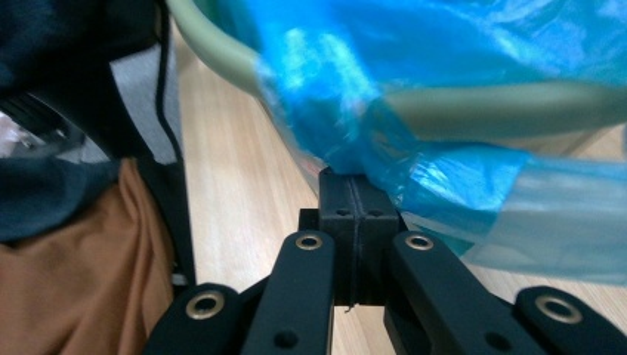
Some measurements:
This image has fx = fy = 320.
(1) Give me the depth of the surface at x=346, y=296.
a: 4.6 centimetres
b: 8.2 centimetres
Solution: b
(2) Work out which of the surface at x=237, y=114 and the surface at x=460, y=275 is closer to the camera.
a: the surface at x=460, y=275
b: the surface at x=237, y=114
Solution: a
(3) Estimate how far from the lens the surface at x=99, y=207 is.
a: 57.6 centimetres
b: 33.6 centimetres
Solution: b
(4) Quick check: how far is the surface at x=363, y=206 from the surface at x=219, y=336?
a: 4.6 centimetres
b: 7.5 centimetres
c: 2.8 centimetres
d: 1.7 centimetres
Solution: a
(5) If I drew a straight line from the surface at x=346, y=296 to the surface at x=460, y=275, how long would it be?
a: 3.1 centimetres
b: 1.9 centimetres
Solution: a
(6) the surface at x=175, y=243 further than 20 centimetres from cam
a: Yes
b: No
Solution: a
